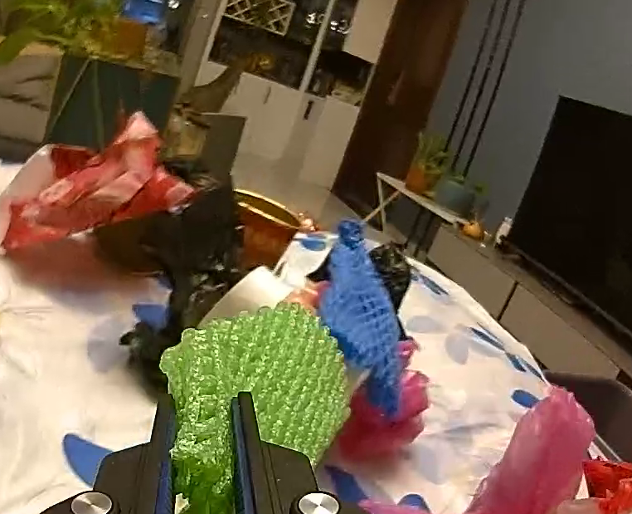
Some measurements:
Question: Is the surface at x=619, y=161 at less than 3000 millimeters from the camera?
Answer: Yes

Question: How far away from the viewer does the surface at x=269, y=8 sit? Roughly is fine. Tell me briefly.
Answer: Somewhere near 4637 millimeters.

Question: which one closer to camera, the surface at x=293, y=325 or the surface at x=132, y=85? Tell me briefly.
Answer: Looks like the surface at x=293, y=325.

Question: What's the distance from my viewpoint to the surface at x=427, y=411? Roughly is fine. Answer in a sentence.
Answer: I'd estimate 356 millimeters.

